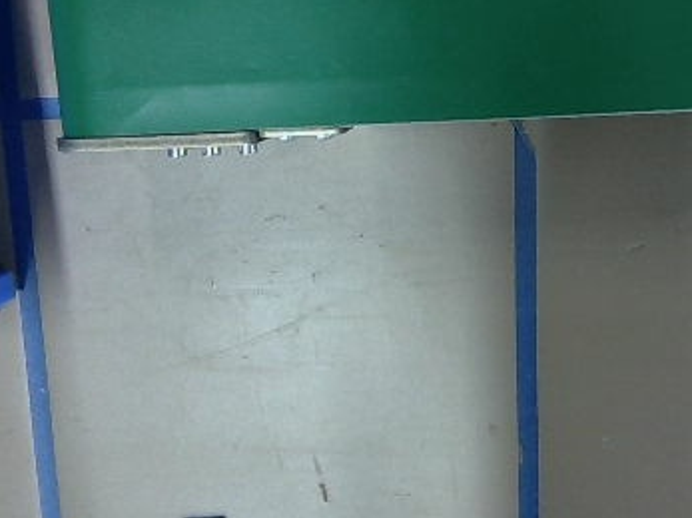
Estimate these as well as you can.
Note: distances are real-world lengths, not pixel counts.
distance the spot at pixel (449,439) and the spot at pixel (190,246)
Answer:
15.6 cm.
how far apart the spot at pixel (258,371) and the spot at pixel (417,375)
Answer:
7.8 cm.
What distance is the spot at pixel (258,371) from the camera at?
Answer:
46.1 cm.
